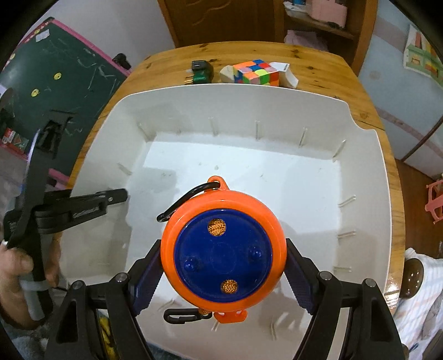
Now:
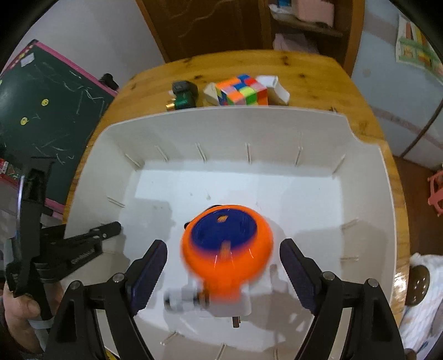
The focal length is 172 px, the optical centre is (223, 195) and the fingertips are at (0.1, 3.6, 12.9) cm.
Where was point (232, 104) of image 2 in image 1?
[247, 82]
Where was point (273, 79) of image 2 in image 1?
[284, 65]
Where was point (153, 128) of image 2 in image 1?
[169, 100]
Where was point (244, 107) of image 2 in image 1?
[258, 85]
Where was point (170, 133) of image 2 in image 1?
[185, 106]
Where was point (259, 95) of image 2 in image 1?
[271, 77]
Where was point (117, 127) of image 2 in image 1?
[134, 97]
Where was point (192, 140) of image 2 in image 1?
[205, 114]
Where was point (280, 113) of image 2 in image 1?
[289, 95]
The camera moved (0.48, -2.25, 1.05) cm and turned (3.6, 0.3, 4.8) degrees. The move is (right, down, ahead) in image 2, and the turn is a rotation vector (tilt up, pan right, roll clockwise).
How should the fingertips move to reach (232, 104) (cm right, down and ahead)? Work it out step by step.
In image 1: (247, 82)
Lens distortion: too large to triangulate
Depth by eye ~ 19.7 cm
Right of the camera ~ 1.2 cm
Down from the camera ~ -11.8 cm
From the fingertips = (right, down, depth) - fingertips = (1.2, -11.8, 19.7) - (0.1, 3.6, 12.9) = (1.1, -15.4, 6.8) cm
Would closing now pinch that exact spot? no
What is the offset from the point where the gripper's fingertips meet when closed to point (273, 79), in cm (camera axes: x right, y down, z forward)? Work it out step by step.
In image 1: (284, 65)
Lens distortion: too large to triangulate
Depth by eye ~ 19.4 cm
Right of the camera ~ 7.0 cm
Down from the camera ~ -16.4 cm
From the fingertips = (right, down, depth) - fingertips = (7.0, -16.4, 19.4) - (0.1, 3.6, 12.9) = (6.9, -20.0, 6.5) cm
Would closing now pinch that exact spot? no
